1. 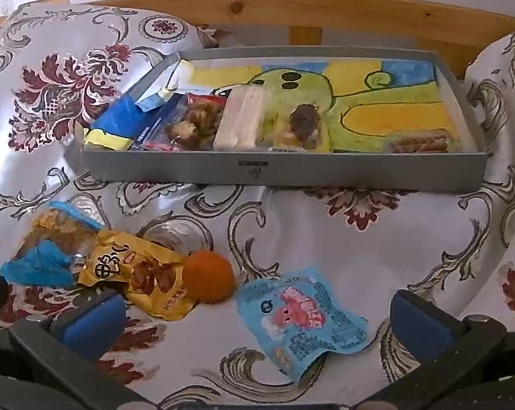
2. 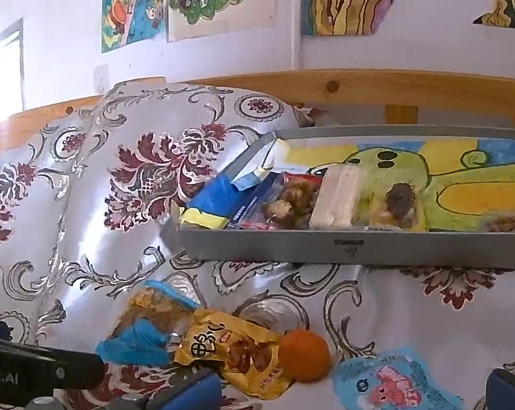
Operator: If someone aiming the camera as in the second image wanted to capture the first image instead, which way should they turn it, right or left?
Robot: right
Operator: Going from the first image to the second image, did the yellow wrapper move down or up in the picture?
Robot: down
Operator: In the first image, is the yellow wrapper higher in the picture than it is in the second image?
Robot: yes
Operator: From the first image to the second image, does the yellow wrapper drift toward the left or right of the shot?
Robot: right
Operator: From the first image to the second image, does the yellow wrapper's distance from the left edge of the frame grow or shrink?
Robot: grow
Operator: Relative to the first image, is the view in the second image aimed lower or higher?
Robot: higher
